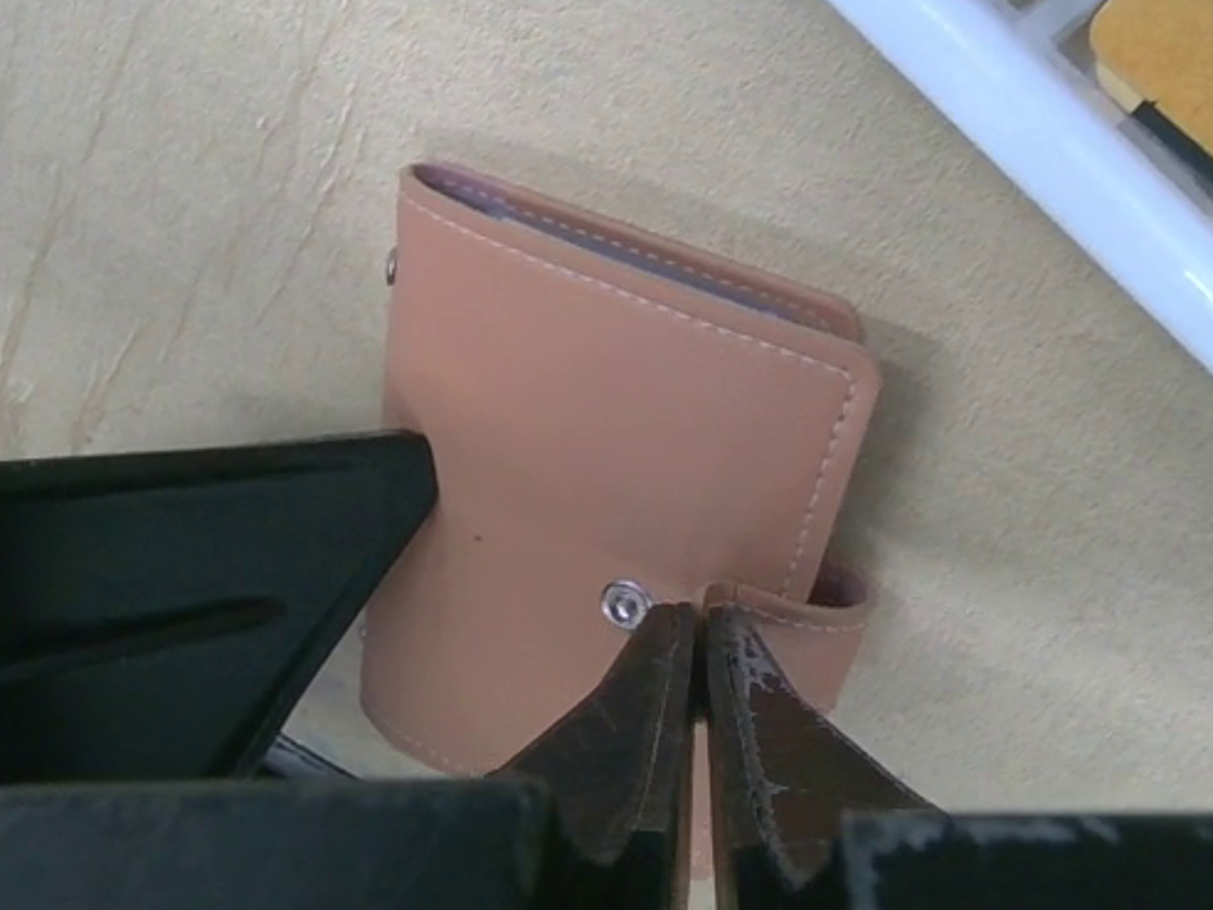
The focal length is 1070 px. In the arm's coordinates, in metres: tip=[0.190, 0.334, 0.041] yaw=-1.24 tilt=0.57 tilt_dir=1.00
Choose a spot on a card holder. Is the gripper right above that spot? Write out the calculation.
Card holder: at (634, 385)
Spot straight below the gripper: (776, 545)
Gap right in the picture ≈ -0.015 m
Gap up in the picture ≈ 0.031 m
Picture right, in the arm's axes = (cos(yaw), sin(yaw)) = (cos(-1.24), sin(-1.24)) = (0.325, -0.946)
Picture up, in the arm's axes = (-sin(yaw), cos(yaw)) = (0.946, 0.325)
Move = gap right * picture right + gap up * picture up = -0.015 * (0.325, -0.946) + 0.031 * (0.946, 0.325) = (0.024, 0.024) m
Goal = tip + move = (0.190, 0.334) + (0.024, 0.024) = (0.214, 0.358) m
Distance to move = sqrt(0.024^2 + 0.024^2) = 0.034 m
Lined up (within 0.02 m)? 0.034 >= 0.02, so no
